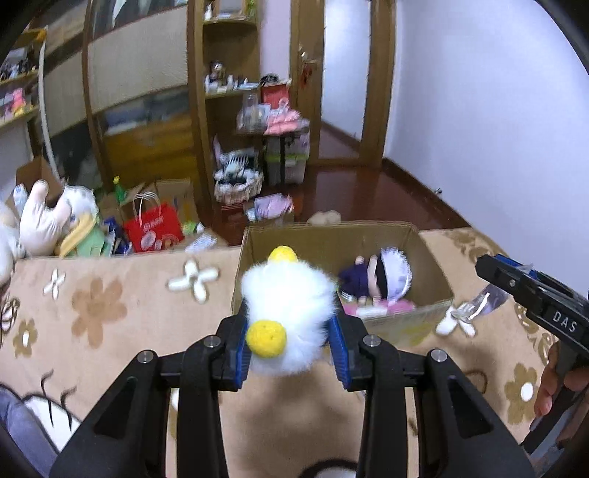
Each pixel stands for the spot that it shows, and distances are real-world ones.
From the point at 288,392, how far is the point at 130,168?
1.483 meters

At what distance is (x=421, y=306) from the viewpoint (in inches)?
10.99

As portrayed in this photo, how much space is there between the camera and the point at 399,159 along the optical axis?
5.927 feet

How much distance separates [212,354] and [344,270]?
29.9 cm

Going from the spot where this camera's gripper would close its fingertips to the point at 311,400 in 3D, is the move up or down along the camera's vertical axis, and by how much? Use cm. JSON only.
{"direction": "down", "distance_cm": 15.5}

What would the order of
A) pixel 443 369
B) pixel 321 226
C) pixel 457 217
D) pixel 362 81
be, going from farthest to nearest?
1. pixel 362 81
2. pixel 457 217
3. pixel 321 226
4. pixel 443 369

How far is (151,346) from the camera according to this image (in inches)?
10.16

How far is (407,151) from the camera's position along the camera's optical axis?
167.2 centimetres

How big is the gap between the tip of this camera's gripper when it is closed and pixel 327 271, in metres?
0.235

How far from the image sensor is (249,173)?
48.48 inches

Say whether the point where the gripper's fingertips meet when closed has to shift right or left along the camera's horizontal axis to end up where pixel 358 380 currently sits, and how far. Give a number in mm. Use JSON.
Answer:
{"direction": "right", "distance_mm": 22}

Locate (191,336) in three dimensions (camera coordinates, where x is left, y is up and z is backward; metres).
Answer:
(0.142, -0.137, -0.281)

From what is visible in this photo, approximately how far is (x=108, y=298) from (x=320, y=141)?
1.915m

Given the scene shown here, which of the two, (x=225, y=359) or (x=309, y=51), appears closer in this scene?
(x=225, y=359)

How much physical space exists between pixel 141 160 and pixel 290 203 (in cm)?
96.0

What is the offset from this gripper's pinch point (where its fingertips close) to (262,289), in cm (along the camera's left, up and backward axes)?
(1.2, 1.4, 3.5)

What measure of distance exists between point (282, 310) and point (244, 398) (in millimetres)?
213

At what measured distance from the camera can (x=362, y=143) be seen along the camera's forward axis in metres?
1.874

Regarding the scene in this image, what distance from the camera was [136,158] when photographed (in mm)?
1092

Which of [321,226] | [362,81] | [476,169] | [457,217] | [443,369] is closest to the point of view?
[443,369]

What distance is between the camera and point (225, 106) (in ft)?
3.764

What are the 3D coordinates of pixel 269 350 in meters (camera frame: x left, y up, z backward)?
(0.009, -0.042, -0.079)

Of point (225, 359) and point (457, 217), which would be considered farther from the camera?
point (457, 217)

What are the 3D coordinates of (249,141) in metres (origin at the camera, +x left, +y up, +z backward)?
(0.270, 0.640, -1.351)

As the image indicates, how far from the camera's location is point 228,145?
1.327m

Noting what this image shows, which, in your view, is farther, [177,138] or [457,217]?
[457,217]

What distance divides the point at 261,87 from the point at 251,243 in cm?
143.7
